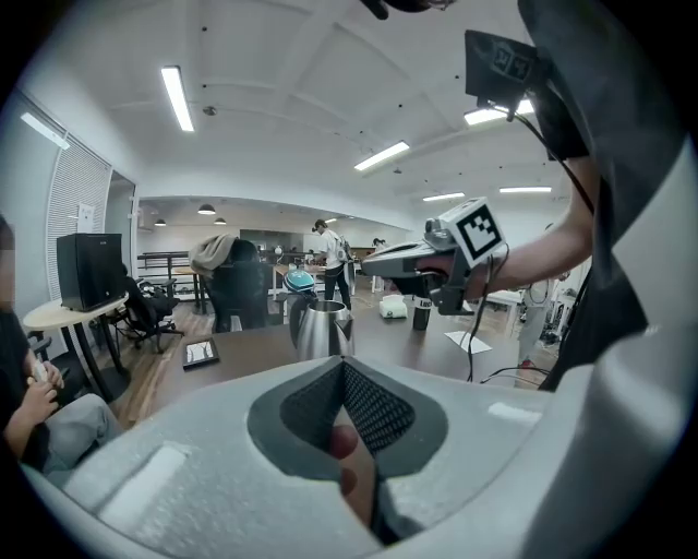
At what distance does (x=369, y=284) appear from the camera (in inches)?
225.24

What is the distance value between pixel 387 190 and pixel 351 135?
2.542 metres

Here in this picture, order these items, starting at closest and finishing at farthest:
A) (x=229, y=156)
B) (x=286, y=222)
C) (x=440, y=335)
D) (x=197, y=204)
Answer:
(x=440, y=335) → (x=229, y=156) → (x=197, y=204) → (x=286, y=222)

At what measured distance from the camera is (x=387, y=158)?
11.398ft

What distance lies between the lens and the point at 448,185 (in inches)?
162.20

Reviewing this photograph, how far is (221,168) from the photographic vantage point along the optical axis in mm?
2514

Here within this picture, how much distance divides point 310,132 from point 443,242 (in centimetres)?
402.3

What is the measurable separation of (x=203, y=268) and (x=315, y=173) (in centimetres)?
388.7

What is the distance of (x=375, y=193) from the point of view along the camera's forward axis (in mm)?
4839

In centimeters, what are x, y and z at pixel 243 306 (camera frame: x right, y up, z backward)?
(-70.1, -20.3, -102.0)

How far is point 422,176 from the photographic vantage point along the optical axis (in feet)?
13.152

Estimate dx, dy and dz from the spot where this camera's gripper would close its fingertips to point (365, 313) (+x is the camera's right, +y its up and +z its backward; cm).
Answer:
(10.7, -15.9, -81.4)

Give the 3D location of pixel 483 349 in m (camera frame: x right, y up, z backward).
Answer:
(0.552, -0.294, -0.515)

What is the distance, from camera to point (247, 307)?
103.2 cm

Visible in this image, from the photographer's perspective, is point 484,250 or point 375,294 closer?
point 484,250

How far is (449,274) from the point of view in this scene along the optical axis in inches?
7.38

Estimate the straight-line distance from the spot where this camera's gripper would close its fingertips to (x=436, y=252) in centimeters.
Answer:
16.0

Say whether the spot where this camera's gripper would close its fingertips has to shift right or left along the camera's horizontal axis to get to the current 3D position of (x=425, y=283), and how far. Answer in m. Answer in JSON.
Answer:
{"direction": "right", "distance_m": 0.111}

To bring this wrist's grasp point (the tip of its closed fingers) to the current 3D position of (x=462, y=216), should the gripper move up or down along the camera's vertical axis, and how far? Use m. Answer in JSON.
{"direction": "up", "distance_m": 0.123}

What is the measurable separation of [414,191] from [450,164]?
1.814 m

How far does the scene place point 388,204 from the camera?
17.181 feet

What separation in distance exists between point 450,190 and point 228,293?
608.4cm

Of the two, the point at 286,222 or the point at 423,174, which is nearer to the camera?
the point at 423,174

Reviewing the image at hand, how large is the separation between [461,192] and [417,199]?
6.796 ft

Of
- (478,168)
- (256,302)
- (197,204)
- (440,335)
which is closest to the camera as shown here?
(440,335)

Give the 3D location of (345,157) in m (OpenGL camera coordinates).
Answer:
(-0.015, 3.015, -3.648)

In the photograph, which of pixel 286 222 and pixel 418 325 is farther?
pixel 286 222
